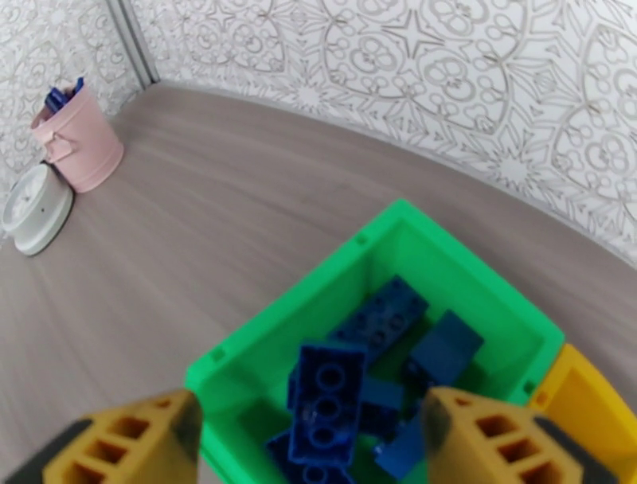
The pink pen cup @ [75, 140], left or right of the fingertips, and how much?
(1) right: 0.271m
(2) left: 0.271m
2
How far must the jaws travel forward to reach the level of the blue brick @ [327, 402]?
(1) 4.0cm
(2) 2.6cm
1
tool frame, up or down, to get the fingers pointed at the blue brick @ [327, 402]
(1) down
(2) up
1
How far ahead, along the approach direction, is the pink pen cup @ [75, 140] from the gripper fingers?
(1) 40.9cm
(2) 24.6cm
2
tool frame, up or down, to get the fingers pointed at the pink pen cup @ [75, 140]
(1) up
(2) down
1
